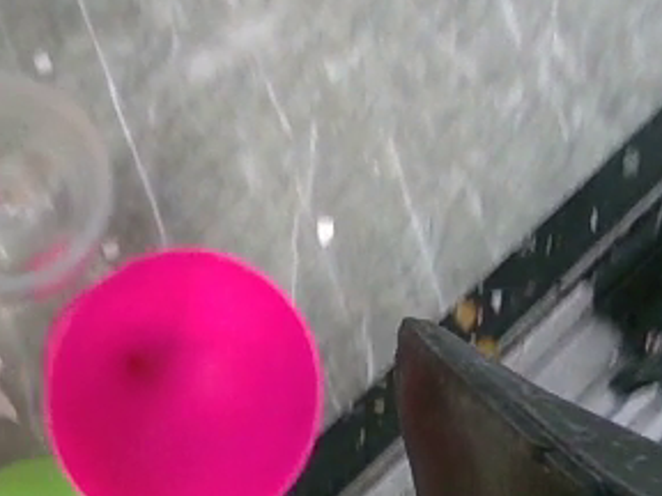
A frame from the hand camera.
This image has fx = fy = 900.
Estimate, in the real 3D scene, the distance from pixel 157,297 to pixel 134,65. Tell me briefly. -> ~16.7 centimeters
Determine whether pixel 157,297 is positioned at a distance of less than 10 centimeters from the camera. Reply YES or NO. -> NO
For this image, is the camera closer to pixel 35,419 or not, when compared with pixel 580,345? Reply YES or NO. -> YES
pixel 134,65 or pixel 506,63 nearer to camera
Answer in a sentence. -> Pixel 134,65 is in front.
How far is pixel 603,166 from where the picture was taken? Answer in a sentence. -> It's 51.5 centimeters away.
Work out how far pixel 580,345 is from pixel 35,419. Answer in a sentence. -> I'd say 28.2 centimeters.
